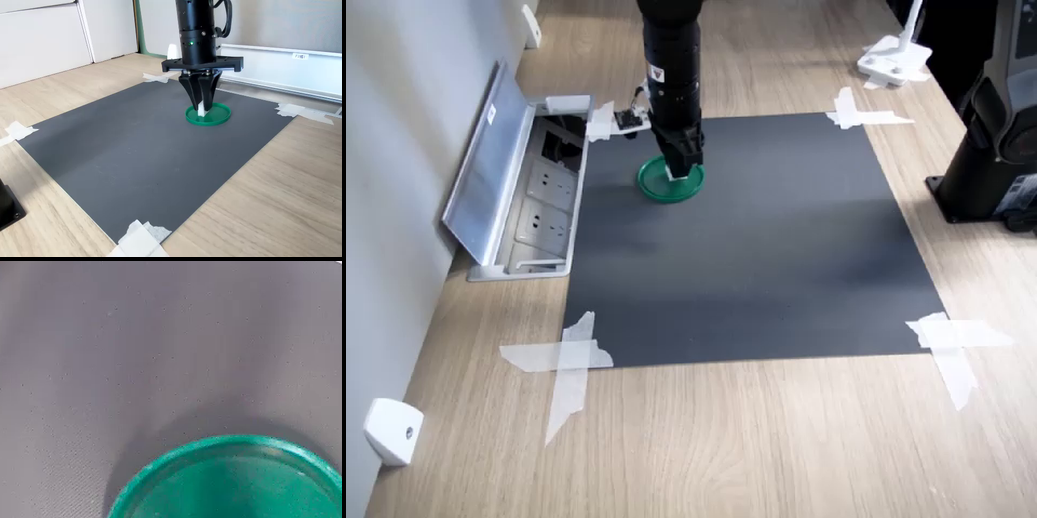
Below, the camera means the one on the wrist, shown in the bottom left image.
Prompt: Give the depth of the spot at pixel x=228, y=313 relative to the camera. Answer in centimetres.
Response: 9 centimetres.

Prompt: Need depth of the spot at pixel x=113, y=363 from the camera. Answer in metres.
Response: 0.09 metres.

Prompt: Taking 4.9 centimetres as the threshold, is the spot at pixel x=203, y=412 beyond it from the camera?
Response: Yes.

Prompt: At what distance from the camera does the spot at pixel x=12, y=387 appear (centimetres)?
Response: 10 centimetres.

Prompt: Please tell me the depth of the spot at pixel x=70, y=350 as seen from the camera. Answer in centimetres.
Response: 10 centimetres.

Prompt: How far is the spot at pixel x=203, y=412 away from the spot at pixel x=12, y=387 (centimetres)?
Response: 7 centimetres.

